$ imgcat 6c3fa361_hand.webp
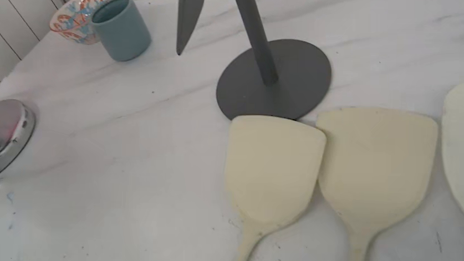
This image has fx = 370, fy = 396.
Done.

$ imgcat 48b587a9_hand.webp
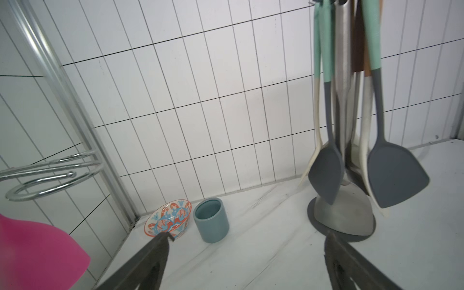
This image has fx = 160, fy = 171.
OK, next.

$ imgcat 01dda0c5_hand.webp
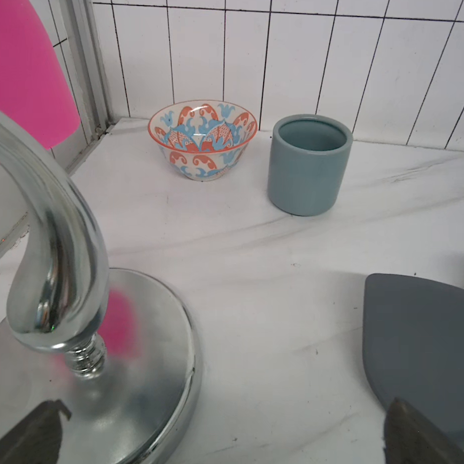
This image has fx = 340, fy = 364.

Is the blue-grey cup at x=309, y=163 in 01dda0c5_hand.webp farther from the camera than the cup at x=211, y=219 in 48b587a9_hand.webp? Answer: No.
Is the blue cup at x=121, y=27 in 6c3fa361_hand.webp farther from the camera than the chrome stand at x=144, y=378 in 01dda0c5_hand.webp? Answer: Yes.
